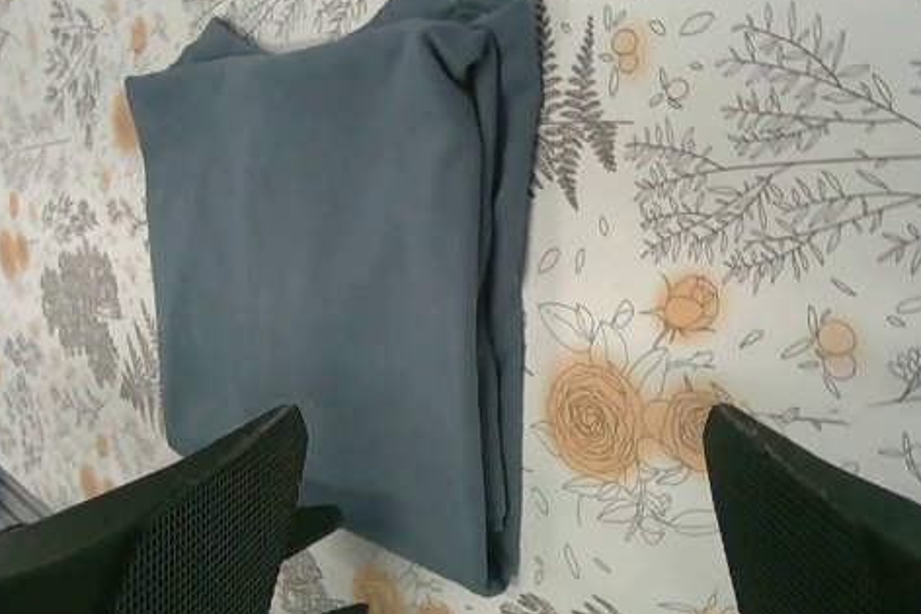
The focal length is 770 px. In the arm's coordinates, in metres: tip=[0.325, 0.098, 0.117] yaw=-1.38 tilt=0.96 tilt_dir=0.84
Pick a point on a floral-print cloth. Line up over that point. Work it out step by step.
Floral-print cloth: pixel (836, 153)
Where the gripper would land: (739, 344)
Gap right in the picture ≈ 0.025 m
Gap up in the picture ≈ 0.055 m
Picture right, in the arm's axes = (cos(yaw), sin(yaw)) = (cos(-1.38), sin(-1.38)) = (0.190, -0.982)
Picture up, in the arm's axes = (-sin(yaw), cos(yaw)) = (0.982, 0.190)
Move = gap right × picture right + gap up × picture up = 0.025 × (0.190, -0.982) + 0.055 × (0.982, 0.190) = (0.059, -0.014) m
New position = tip + move = (0.325, 0.098) + (0.059, -0.014) = (0.384, 0.084) m
Length of the move = √(0.059² + (-0.014)²) = 0.061 m
Lined up already (within 0.02 m)? 0.061 ≥ 0.02, so no
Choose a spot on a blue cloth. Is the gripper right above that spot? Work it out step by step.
Blue cloth: pixel (338, 186)
Where the gripper would land: (739, 344)
Gap right in the picture ≈ -0.155 m
Gap up in the picture ≈ 0.048 m
Picture right, in the arm's axes = (cos(yaw), sin(yaw)) = (cos(-1.38), sin(-1.38)) = (0.190, -0.982)
Picture up, in the arm's axes = (-sin(yaw), cos(yaw)) = (0.982, 0.190)
Move = gap right × picture right + gap up × picture up = -0.155 × (0.190, -0.982) + 0.048 × (0.982, 0.190) = (0.018, 0.161) m
New position = tip + move = (0.325, 0.098) + (0.018, 0.161) = (0.343, 0.259) m
Length of the move = √(0.018² + 0.161²) = 0.162 m
Lined up (within 0.02 m)? 0.162 ≥ 0.02, so no
